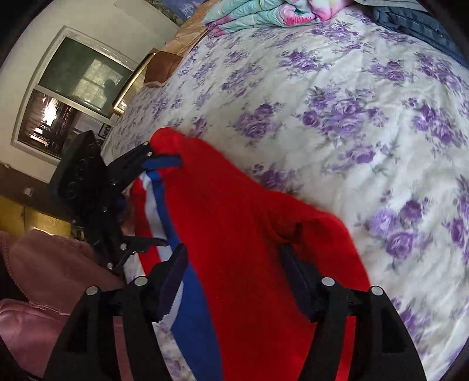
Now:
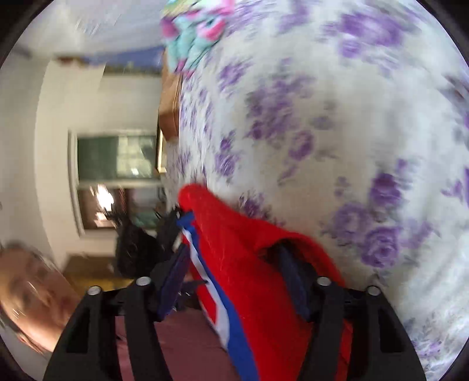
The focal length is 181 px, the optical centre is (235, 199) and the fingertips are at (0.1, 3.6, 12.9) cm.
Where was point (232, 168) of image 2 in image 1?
[260, 133]
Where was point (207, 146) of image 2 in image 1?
[222, 102]
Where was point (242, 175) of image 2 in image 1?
[273, 145]
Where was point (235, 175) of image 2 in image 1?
[262, 141]
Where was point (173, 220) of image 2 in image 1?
[137, 159]
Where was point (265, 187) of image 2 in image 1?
[302, 167]
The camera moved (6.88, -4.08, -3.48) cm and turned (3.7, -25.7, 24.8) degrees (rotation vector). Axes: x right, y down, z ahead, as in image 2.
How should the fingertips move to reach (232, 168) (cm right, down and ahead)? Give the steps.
Same point in image 1: (260, 133)
Lens distortion: small
Without the rotation = (260, 133) rotated by (-3.7, 25.7, -24.8) degrees = (316, 114)
Disparity in x = 316 − 232 = 84 px
Pixels from centre = 316 − 235 = 81 px
Depth = (focal length × move right − pixels from centre × move ahead) / disparity = (181 × 6.88 − 81 × (-3.48)) / 84 = (1245.28 − (-281.88)) / 84 = 1527.16 / 84 = 18.2 cm
Right of the camera = (x − centre x) × depth / focal length = (232 − 235) × 18.2 / 181 = -0.3 cm
Down from the camera = (y − centre y) × depth / focal length = (168 − 199) × 18.2 / 181 = -3.1 cm
Offset = (right, down, depth) − fingertips = (-0.3, -3.1, 18.2) − (0.1, 3.6, 12.9) = (-0.4, -6.7, 5.3) cm
Between the fingers? no
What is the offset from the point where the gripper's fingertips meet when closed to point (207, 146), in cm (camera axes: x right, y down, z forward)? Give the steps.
Same point in image 1: (222, 102)
Lens distortion: too large to triangulate
Depth by eye ≈ 26.6 cm
Right of the camera ≈ -4.3 cm
Down from the camera ≈ -8.1 cm
Offset = (right, down, depth) − fingertips = (-4.3, -8.1, 26.6) − (0.1, 3.6, 12.9) = (-4.4, -11.7, 13.7) cm
Between the fingers? no
